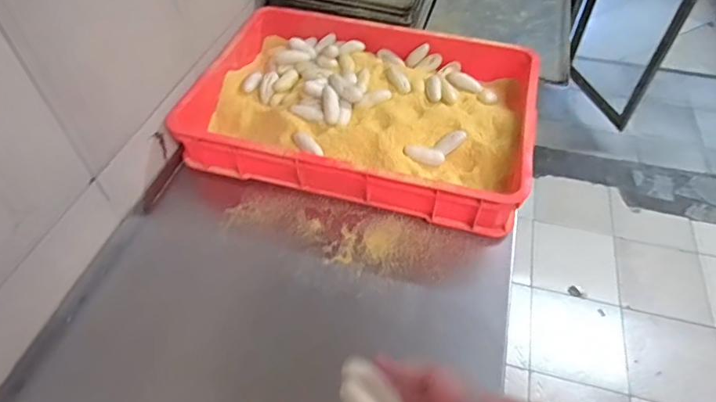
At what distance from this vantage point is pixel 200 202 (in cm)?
89.3

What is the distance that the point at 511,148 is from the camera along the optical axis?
31.08 inches

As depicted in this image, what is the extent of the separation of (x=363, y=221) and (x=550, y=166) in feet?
5.242

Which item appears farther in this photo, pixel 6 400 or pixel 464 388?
pixel 6 400

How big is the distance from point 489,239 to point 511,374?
87.6cm

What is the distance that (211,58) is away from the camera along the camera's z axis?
922 millimetres

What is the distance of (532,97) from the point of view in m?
0.834

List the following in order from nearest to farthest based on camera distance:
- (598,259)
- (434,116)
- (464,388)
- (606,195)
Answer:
1. (464,388)
2. (434,116)
3. (598,259)
4. (606,195)

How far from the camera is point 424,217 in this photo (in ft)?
2.517

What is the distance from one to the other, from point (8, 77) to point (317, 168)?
0.409m

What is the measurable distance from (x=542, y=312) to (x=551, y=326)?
0.169 ft

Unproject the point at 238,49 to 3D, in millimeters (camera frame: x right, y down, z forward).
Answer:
(-259, -329, 1008)

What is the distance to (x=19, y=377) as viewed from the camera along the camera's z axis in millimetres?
619

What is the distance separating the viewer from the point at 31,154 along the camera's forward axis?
1.839ft

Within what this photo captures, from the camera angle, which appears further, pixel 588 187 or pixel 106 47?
pixel 588 187

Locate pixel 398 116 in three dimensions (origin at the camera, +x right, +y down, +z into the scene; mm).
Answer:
(74, -154, 851)

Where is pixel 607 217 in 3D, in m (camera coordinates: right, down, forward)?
(0.987, 0.063, 1.832)

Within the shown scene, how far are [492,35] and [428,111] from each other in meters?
0.440

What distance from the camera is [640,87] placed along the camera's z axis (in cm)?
195.8

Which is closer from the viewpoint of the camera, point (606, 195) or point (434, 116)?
point (434, 116)

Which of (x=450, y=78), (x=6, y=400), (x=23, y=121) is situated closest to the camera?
(x=23, y=121)

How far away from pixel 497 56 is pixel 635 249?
1.200m

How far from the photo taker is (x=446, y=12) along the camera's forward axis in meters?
1.209
